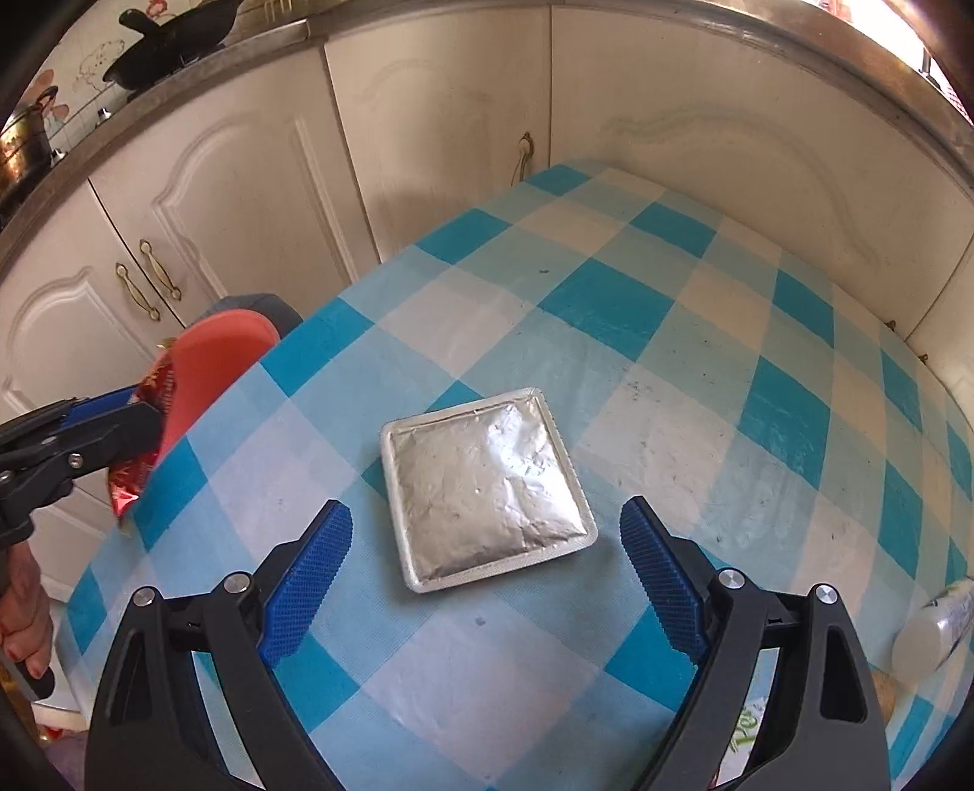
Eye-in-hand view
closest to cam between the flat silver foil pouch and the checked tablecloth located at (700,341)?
The flat silver foil pouch is closer.
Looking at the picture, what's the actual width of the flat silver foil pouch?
It measures about 6.3 cm.
